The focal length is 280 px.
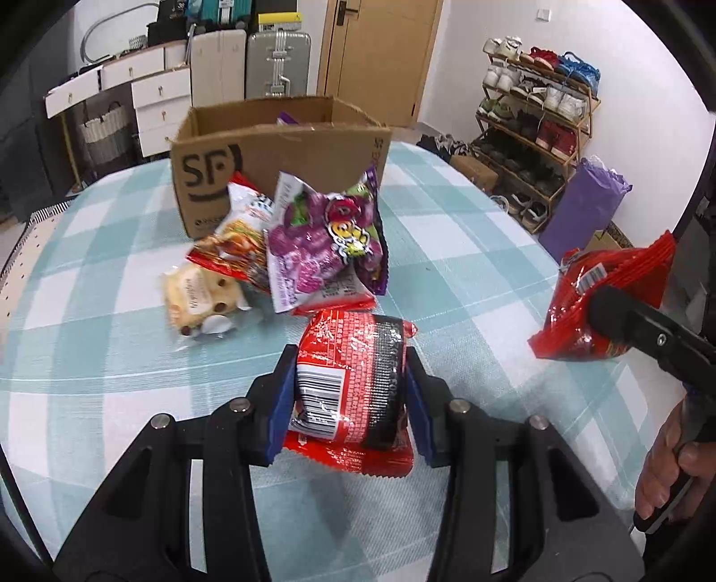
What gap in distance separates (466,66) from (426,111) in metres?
0.919

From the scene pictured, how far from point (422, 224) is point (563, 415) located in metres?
0.334

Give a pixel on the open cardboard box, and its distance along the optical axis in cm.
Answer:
[278,152], 25.0 cm

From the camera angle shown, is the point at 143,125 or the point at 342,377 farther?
the point at 143,125

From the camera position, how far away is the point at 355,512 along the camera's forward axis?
0.480 ft

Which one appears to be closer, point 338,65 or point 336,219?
point 336,219

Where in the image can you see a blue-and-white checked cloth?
(448,251)

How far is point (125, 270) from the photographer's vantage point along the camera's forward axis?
260 mm

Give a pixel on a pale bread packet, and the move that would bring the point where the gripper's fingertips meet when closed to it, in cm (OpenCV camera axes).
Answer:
(197, 296), offset (-13.8, -2.1, 9.0)

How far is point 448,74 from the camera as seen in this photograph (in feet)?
7.728

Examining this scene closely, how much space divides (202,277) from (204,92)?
193.1 centimetres

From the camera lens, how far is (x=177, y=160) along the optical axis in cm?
21.4

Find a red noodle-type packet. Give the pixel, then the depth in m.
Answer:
[233, 242], 0.196 m

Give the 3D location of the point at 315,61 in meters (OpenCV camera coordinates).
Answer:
(-0.355, -2.135, 2.044)

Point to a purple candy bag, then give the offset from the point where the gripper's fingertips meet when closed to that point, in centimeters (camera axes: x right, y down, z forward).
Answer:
(327, 237), offset (-1.8, -6.6, 7.3)

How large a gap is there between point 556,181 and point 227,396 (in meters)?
2.219

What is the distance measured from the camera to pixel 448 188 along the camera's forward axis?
0.529m

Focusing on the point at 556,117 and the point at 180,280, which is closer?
the point at 180,280

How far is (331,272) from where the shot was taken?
0.207 meters

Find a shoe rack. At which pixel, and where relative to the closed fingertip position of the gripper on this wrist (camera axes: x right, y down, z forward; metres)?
[533, 121], offset (1.378, -1.240, 1.363)

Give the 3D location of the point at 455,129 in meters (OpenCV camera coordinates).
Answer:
(1.152, -1.669, 2.574)

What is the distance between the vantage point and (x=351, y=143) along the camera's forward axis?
0.269 m

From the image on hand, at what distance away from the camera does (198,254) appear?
18.8cm
